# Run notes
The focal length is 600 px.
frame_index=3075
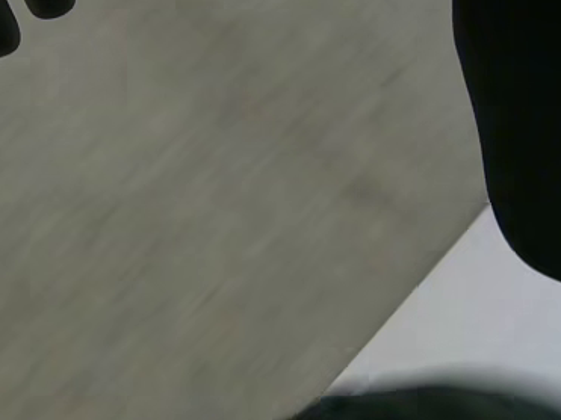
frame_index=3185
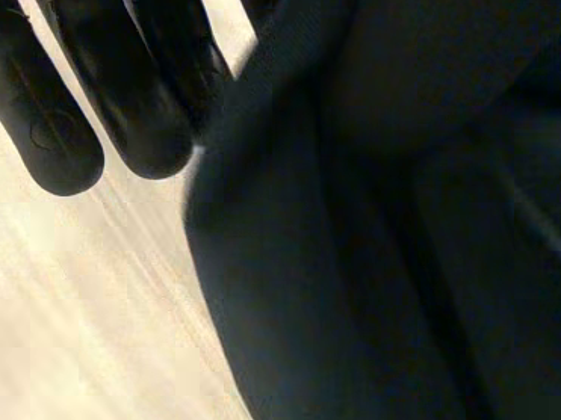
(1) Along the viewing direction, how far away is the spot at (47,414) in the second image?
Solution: 20.4 inches
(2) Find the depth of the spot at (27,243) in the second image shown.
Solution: 20.9 inches
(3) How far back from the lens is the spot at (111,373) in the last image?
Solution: 21.5 inches
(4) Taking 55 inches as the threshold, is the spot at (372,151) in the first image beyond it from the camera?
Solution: No
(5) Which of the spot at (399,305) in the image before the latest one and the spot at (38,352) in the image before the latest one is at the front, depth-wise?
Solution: The spot at (38,352) in the image before the latest one
